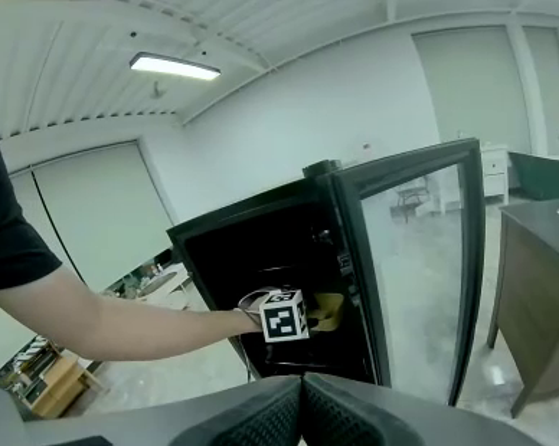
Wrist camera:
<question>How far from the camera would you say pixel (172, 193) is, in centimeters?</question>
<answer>373 centimeters or so.</answer>
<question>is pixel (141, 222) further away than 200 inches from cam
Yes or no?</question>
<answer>No</answer>
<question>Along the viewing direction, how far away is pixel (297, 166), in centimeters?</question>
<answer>Pixel (297, 166) sits about 353 centimeters away.</answer>
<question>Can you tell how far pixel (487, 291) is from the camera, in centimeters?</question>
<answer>About 105 centimeters.</answer>
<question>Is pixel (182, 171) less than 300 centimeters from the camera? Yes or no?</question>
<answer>No</answer>
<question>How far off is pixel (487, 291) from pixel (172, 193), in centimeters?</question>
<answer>Approximately 436 centimeters.</answer>
